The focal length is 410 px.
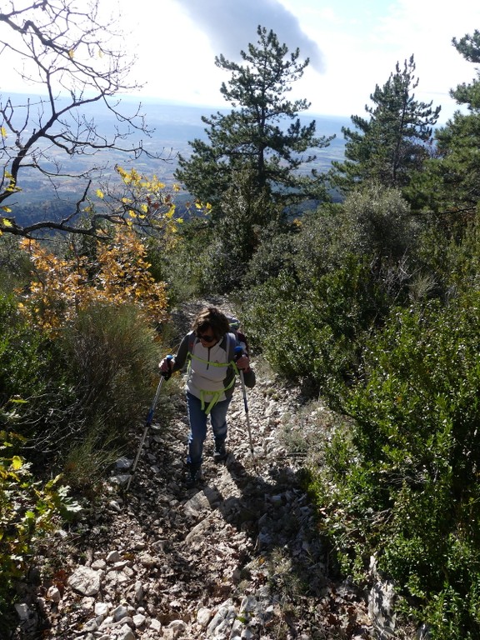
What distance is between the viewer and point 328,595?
2896mm

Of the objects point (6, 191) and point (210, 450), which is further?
point (210, 450)

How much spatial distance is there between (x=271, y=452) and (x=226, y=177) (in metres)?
18.6

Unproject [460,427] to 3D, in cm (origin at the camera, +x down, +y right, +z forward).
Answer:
(71, 145, 269)

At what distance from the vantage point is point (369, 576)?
9.19 ft

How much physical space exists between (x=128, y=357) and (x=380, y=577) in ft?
12.5

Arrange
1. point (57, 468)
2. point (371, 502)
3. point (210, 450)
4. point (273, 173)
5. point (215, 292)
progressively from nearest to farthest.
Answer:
point (371, 502) → point (57, 468) → point (210, 450) → point (215, 292) → point (273, 173)

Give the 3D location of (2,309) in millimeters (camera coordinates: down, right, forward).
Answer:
(-116, -2631, 4535)

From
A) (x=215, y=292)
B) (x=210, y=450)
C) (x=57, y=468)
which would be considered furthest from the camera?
(x=215, y=292)

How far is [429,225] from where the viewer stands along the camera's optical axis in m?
13.6

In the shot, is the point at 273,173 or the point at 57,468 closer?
the point at 57,468

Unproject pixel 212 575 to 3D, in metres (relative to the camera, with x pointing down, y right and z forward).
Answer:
(2.13, -0.23, 3.40)

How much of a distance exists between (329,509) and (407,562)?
104 centimetres

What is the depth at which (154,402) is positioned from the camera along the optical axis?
450cm

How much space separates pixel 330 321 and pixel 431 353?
3213 mm

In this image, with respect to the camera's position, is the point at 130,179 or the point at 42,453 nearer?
the point at 42,453

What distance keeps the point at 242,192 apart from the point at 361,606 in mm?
13218

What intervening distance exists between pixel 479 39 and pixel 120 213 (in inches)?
676

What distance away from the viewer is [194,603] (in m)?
3.18

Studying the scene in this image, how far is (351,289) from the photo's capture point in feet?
22.0

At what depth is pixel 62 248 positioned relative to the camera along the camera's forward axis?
10.2 meters

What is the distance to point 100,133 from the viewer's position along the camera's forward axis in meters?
5.99

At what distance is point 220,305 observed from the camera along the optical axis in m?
11.5
